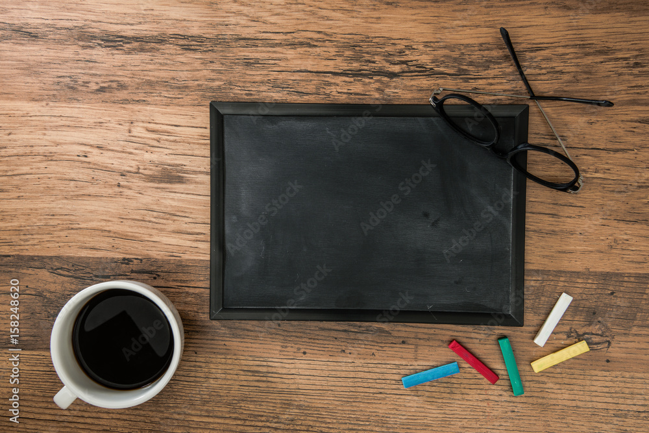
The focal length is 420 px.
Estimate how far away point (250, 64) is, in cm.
34.9
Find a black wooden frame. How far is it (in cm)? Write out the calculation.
Position in the image: (357, 315)
Edge pixels: (212, 190), (524, 250)
Apparent span = √((524 − 212)² + (250 − 190)²) = 318 px
Real span ≈ 26.0 cm
Distance from the camera = focal length × real span / apparent span = 420 × 26.0 / 318 = 34.3 cm
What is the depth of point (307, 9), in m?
0.348
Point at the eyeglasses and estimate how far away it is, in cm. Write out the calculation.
Position in the image: (521, 153)
Edge pixels: (438, 88), (582, 179)
Apparent span = √((582 − 438)² + (179 − 88)²) = 170 px
Real span ≈ 13.8 cm
Distance from the camera = focal length × real span / apparent span = 420 × 13.8 / 170 = 34.1 cm
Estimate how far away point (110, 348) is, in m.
0.334
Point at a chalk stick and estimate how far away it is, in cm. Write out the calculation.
Position in the image: (430, 374)
Edge pixels: (403, 383), (459, 367)
Apparent span = √((459 − 403)² + (383 − 367)²) = 58 px
Real span ≈ 4.9 cm
Distance from the camera = focal length × real span / apparent span = 420 × 4.9 / 58 = 35.5 cm
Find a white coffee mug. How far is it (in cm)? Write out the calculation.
Position in the image: (74, 369)
Edge pixels: (54, 396), (172, 304)
Apparent span = √((172 − 54)² + (396 − 304)²) = 150 px
Real span ≈ 11.2 cm
Distance from the camera = focal length × real span / apparent span = 420 × 11.2 / 150 = 31.4 cm
